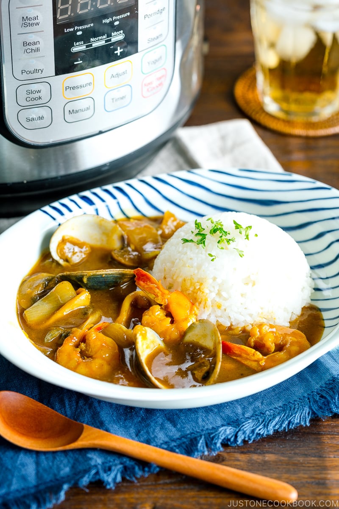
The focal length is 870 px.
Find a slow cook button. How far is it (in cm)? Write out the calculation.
Position in the image: (33, 93)
Endpoints: (16, 97), (50, 90)
Size in the image = sqrt((50 - 16)**2 + (97 - 90)**2) = 35 px
Physical size ~ 2.4 cm
Depth = focal length * physical size / size in the image = 870 * 2.4 / 35 = 59.7 cm
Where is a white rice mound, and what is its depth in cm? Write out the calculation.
Position in the image: (236, 274)
Endpoints: (156, 257), (312, 286)
Size in the image = sqrt((312 - 156)**2 + (286 - 257)**2) = 159 px
Physical size ~ 10.8 cm
Depth = focal length * physical size / size in the image = 870 * 10.8 / 159 = 59.1 cm
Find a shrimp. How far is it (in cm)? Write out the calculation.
Position in the image: (267, 346)
Endpoints: (223, 353), (306, 339)
Size in the image = sqrt((306 - 223)**2 + (353 - 339)**2) = 84 px
Physical size ~ 5.3 cm
Depth = focal length * physical size / size in the image = 870 * 5.3 / 84 = 54.9 cm
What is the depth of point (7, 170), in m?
0.632
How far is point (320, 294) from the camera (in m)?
0.606
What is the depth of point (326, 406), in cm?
54.3
